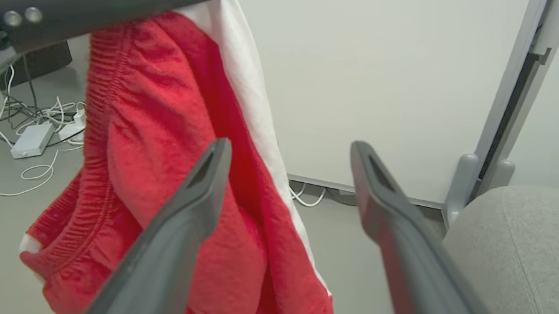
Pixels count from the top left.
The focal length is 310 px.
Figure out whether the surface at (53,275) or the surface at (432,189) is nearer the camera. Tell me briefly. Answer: Should be the surface at (53,275).
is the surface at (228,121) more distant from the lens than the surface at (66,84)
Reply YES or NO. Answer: NO
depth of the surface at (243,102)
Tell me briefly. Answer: Approximately 145 mm.
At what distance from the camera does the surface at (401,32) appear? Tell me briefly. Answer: Depth: 603 mm.
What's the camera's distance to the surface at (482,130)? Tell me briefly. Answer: Its depth is about 661 mm.
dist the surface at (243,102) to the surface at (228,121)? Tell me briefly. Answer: I'd say 14 mm.
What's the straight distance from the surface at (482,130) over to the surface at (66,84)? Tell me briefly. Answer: Around 1905 mm, point to point.
